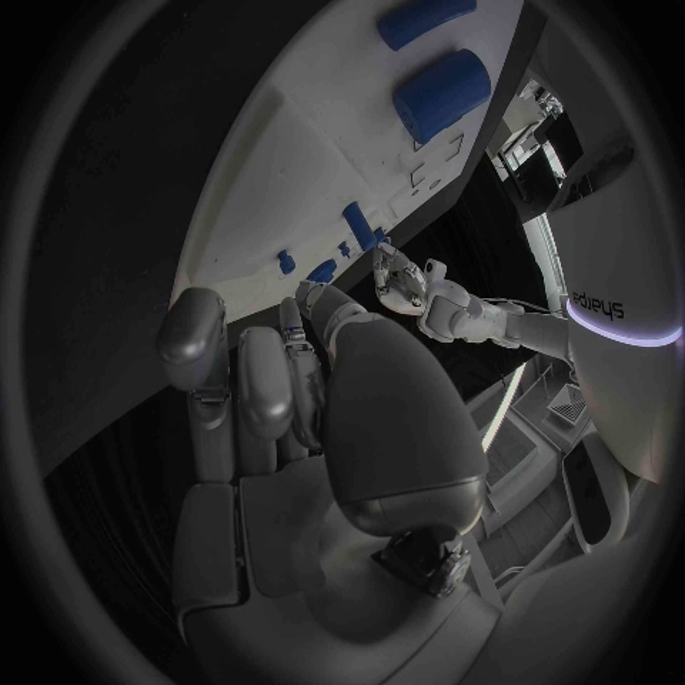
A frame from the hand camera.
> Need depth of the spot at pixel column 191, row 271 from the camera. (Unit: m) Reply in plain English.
Along the camera's viewing axis, the spot at pixel column 191, row 271 is 0.102 metres out.
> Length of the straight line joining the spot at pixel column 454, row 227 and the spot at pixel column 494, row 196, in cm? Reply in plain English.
The 3D distance between the spot at pixel column 454, row 227 and the spot at pixel column 494, row 196 comes to 38.1 centimetres.
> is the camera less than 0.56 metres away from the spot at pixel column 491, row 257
No
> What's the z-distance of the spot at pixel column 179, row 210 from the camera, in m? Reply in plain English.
The spot at pixel column 179, row 210 appears at a camera distance of 0.076 metres.
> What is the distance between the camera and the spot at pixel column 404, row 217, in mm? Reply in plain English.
The spot at pixel column 404, row 217 appears at a camera distance of 352 millimetres.
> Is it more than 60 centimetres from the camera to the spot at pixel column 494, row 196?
Yes
